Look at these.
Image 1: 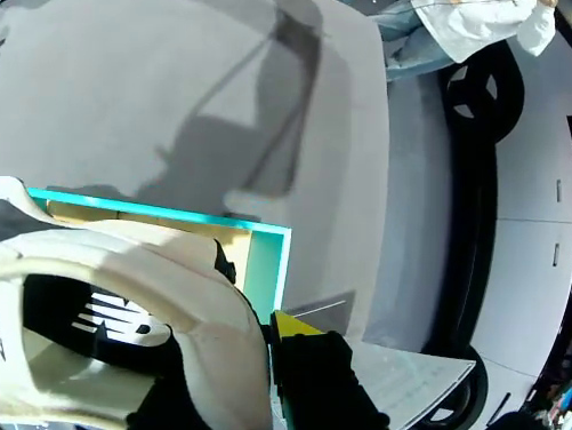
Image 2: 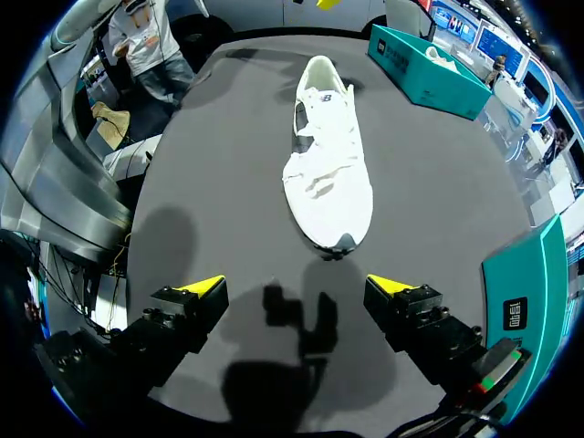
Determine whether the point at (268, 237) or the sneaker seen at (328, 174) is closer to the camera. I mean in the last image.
sneaker seen at (328, 174)
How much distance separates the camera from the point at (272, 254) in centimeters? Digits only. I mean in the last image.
23.7
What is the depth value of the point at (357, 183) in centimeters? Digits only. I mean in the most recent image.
19.7
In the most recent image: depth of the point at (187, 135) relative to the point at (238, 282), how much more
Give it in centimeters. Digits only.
11.2
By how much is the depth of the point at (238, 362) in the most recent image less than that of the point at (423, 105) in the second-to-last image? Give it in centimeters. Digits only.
153.6
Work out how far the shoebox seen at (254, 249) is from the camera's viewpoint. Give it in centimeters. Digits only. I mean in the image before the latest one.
34.5
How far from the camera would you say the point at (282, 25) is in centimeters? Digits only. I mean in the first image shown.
39.8
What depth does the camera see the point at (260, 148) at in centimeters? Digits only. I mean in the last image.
30.9
